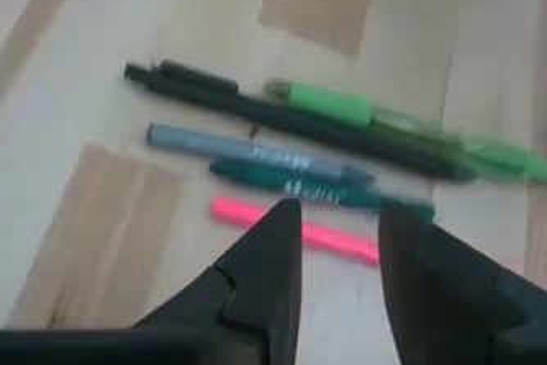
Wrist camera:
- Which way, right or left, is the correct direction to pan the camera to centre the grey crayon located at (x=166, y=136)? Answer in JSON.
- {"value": "left"}
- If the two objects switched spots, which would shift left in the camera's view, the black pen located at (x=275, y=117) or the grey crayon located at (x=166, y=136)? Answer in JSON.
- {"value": "the black pen"}
